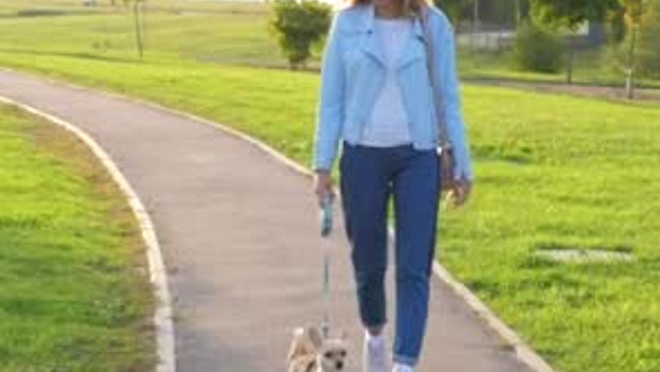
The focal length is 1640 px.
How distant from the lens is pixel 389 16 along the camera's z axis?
6684 mm

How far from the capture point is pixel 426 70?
673 cm

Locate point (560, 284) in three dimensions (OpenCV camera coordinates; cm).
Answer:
(137, 58, 972)

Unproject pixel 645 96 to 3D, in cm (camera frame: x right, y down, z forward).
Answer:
(747, -211, 3890)

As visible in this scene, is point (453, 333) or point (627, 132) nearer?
point (453, 333)

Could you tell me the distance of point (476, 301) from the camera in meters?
9.27

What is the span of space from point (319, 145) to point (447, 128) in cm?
54

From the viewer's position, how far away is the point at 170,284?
9891 mm

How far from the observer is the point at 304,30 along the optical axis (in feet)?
159

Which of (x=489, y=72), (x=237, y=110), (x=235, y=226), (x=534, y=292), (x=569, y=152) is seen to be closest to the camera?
(x=534, y=292)

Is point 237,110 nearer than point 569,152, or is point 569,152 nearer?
point 569,152

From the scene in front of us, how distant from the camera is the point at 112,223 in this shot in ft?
41.2

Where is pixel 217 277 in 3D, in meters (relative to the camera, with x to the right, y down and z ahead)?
(-0.70, 0.57, 10.17)

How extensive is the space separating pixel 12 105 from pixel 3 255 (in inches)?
546

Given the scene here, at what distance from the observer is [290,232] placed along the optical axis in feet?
39.3

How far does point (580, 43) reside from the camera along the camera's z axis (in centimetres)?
7740

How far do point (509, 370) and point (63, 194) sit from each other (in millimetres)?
7075

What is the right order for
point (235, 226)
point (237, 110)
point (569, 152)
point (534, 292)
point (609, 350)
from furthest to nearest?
point (237, 110) → point (569, 152) → point (235, 226) → point (534, 292) → point (609, 350)

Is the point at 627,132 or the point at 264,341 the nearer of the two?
the point at 264,341

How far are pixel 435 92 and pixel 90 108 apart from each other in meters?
17.5

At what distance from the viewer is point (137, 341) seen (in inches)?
326

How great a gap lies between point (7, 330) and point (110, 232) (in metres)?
3.88

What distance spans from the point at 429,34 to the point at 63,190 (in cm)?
812
